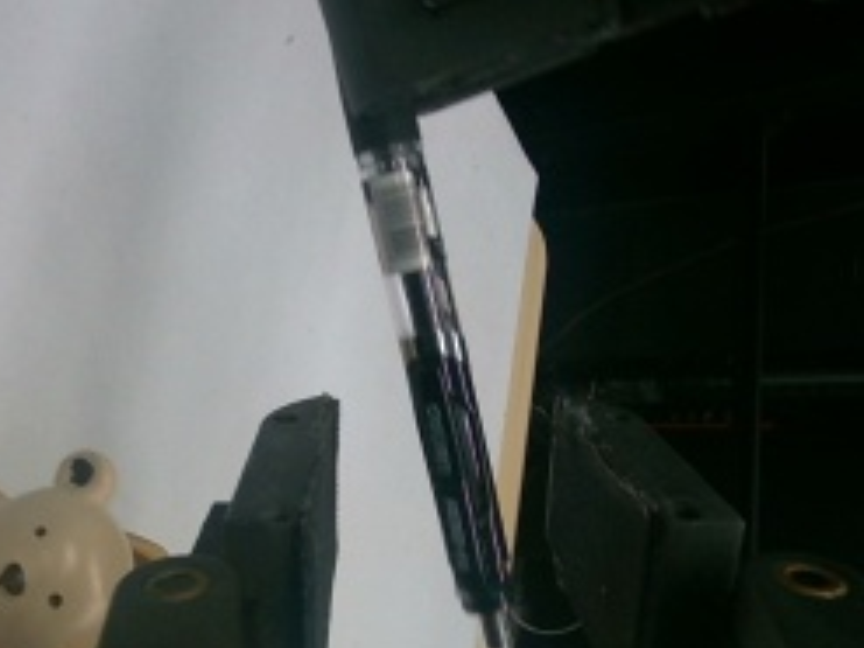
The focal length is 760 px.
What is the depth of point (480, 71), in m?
0.114
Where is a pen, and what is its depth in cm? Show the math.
Pixel: (386, 134)
Endpoints: (411, 390), (469, 377)
Apparent size = √((469 - 411)² + (390 - 377)²) = 59 px
Actual size ≈ 1.0 cm
Distance from the camera = focal length × actual size / apparent size = 760 × 1.0 / 59 = 12.9 cm
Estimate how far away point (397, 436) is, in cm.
40.2
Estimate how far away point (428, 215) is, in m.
0.129
